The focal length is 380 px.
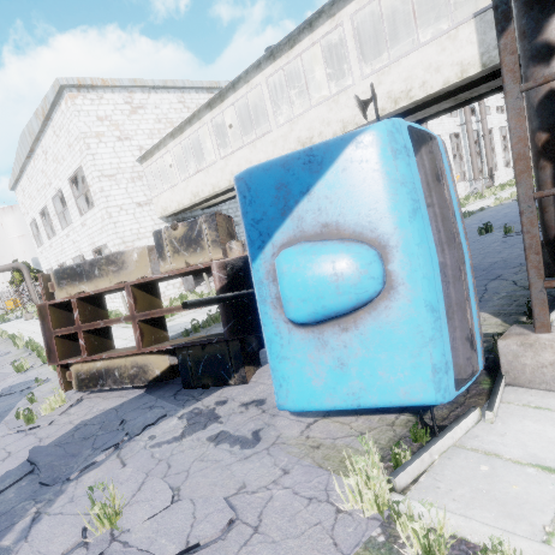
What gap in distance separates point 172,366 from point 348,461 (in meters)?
4.82

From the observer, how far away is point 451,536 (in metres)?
2.96

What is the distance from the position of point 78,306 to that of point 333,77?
40.3ft

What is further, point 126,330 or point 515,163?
point 126,330

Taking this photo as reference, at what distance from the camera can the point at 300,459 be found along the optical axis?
4.27 metres

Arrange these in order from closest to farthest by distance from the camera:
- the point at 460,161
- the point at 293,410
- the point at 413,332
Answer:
the point at 413,332, the point at 293,410, the point at 460,161

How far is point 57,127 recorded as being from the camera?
19.6 meters

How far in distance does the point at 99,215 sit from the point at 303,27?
12844 millimetres

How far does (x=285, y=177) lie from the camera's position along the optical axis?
13.4ft

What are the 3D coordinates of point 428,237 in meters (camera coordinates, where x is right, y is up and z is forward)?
(1.44, 0.37, 3.95)

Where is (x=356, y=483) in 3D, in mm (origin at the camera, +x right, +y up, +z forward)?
(683, -1829, 3364)

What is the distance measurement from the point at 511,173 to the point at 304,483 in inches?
2365

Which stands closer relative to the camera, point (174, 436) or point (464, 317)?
point (464, 317)

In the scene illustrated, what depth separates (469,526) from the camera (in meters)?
2.86

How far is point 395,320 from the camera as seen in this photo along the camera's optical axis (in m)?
3.82

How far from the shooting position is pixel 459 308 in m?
4.68

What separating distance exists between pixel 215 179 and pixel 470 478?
14073 millimetres

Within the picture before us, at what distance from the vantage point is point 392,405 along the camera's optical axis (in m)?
3.85

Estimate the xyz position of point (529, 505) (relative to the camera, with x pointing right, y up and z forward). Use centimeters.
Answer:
(196, -180, 313)

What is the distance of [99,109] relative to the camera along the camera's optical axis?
18295mm

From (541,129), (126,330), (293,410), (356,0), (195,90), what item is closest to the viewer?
(293,410)

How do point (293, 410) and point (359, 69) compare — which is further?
point (359, 69)

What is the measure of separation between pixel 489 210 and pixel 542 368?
2379 cm
